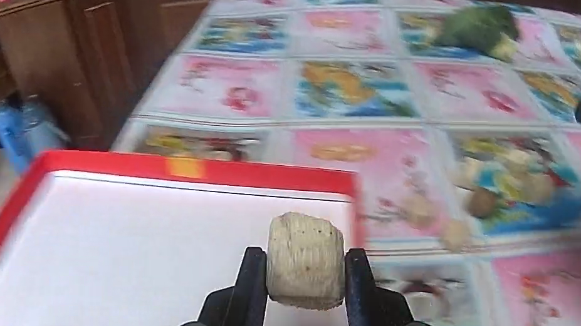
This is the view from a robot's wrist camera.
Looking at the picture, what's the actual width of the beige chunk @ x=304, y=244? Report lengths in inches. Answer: roughly 0.9 in
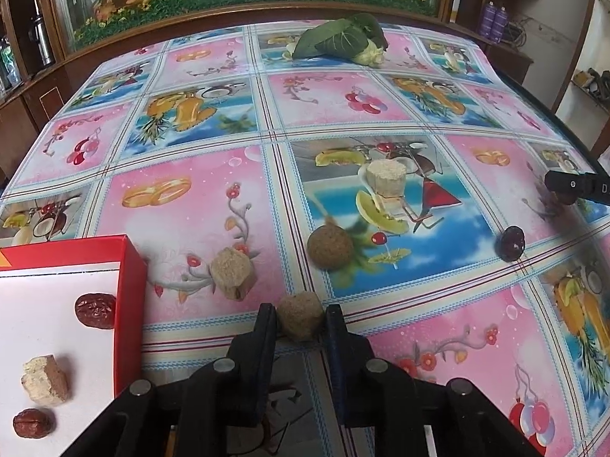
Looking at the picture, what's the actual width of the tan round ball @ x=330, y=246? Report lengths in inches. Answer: roughly 0.9 in
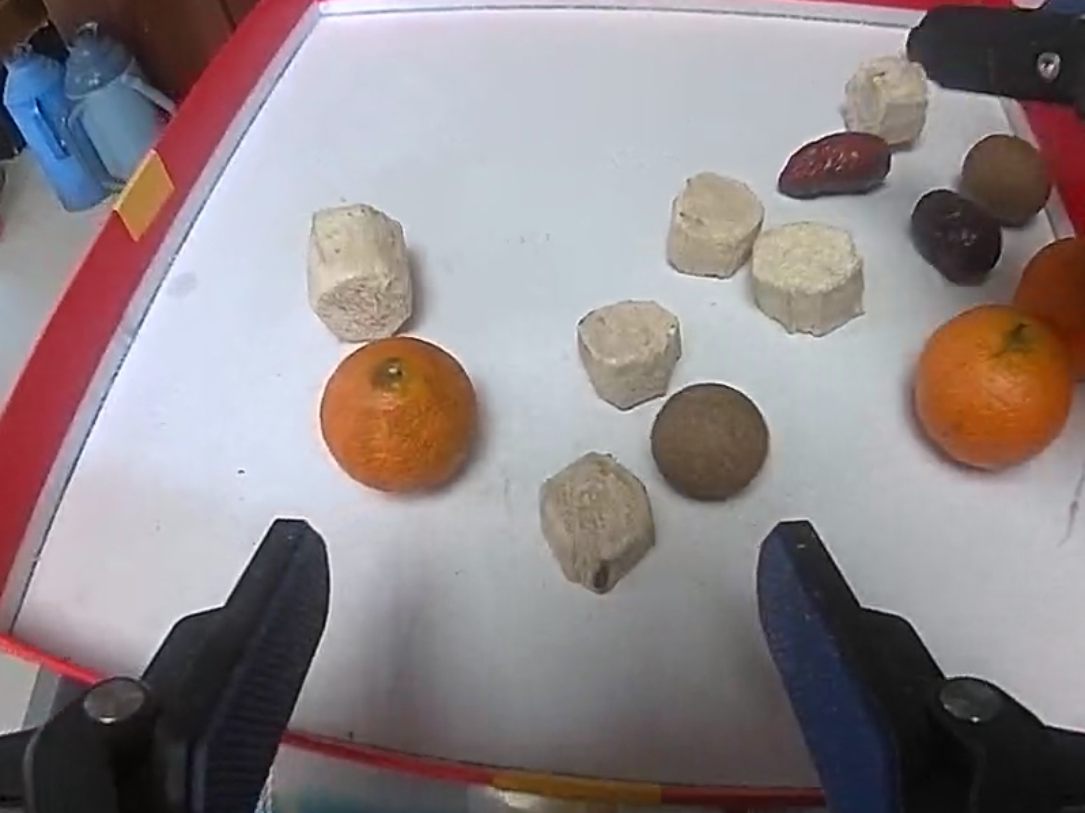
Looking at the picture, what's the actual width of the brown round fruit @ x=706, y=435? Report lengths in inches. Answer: roughly 0.9 in
